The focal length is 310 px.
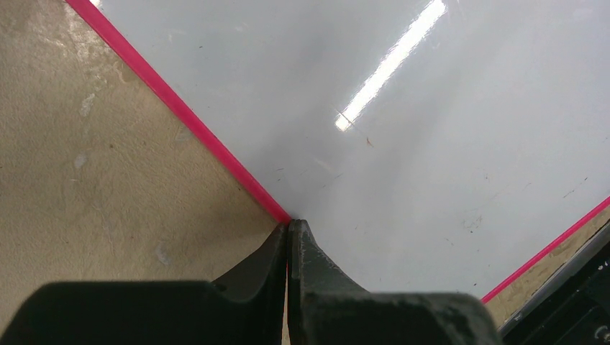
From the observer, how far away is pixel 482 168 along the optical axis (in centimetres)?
17.1

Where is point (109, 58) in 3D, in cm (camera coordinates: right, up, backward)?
(-7.2, 4.2, -11.0)

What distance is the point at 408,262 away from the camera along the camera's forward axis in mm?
181

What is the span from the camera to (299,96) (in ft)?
0.43

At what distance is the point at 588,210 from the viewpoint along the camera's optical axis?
8.26 inches

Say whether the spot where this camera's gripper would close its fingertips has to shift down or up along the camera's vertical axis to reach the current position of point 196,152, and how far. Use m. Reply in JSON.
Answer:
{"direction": "up", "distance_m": 0.034}

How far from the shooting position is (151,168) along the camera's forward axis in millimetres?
127

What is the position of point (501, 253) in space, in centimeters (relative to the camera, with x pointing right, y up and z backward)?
(12.6, -5.1, -20.1)

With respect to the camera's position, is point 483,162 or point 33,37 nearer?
point 33,37

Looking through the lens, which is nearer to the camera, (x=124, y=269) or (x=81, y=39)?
(x=81, y=39)

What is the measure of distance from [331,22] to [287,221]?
90mm

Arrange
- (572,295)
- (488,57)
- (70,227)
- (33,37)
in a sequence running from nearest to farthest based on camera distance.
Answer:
(33,37), (70,227), (488,57), (572,295)

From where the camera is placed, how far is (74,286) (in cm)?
3.3

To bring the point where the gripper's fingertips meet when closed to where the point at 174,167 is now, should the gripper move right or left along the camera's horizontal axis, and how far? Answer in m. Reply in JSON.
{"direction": "left", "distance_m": 0.049}

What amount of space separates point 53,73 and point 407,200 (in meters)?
0.16

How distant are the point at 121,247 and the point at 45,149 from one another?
0.161 ft

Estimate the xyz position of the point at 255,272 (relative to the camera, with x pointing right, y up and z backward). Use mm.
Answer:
(-15, -27, -87)

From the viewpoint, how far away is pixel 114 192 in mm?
126

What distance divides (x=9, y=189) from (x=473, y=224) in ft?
0.73

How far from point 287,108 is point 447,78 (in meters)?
0.08

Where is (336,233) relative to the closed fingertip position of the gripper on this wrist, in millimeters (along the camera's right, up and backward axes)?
(22, -6, -12)

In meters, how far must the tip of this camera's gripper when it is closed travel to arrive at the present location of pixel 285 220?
0.005

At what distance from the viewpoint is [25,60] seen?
10.4 centimetres

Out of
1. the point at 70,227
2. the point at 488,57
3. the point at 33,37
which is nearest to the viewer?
the point at 33,37

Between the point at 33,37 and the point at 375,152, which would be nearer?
the point at 33,37

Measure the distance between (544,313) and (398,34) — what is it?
0.829ft

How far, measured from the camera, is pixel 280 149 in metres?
0.14
